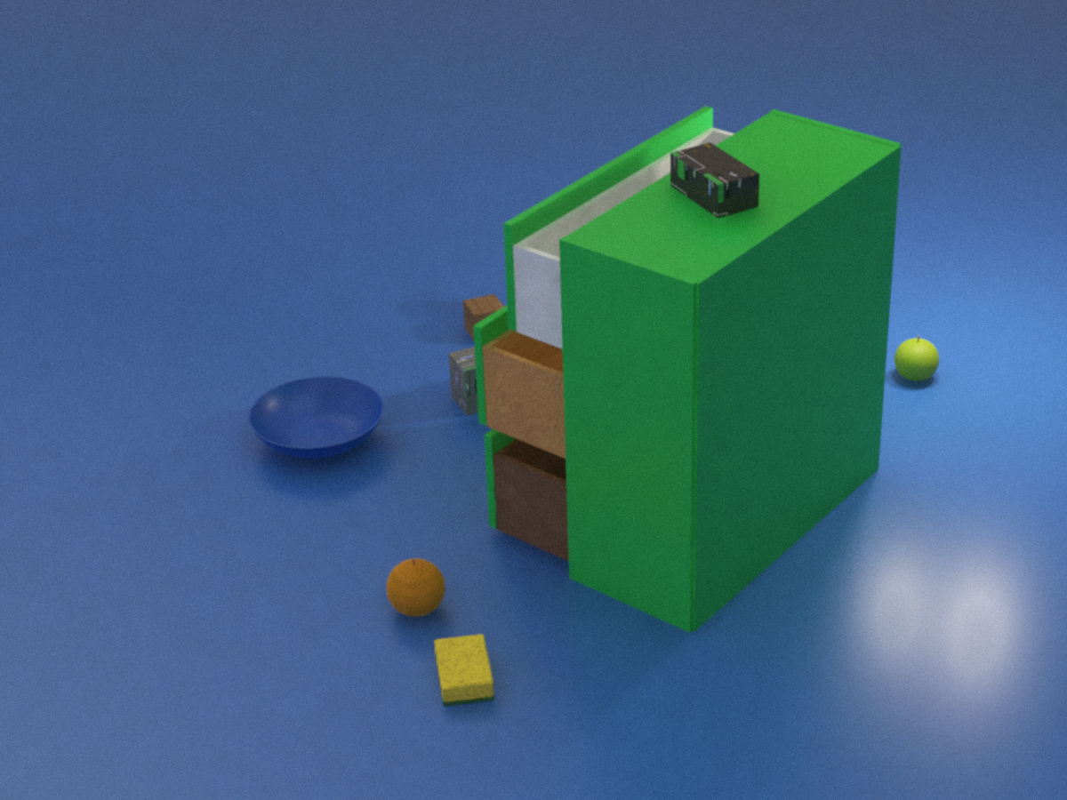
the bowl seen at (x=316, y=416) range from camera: 287 centimeters
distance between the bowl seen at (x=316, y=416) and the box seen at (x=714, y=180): 83 centimeters
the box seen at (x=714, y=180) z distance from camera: 229 centimeters
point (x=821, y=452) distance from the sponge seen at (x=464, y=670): 56 centimeters
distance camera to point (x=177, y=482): 274 centimeters
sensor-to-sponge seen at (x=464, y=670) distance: 233 centimeters
